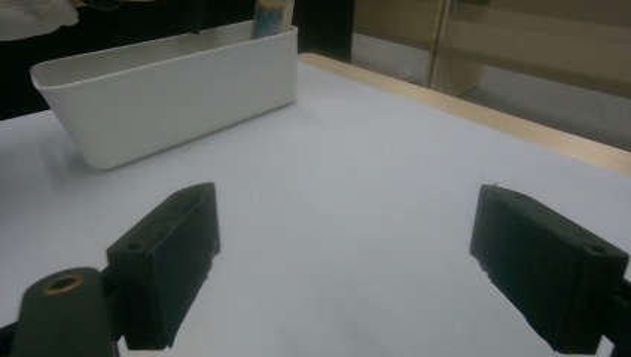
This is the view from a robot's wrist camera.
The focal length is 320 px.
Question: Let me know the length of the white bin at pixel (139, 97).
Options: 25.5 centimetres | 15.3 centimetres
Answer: 25.5 centimetres

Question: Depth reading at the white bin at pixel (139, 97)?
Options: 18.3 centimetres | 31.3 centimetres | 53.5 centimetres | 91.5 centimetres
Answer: 31.3 centimetres

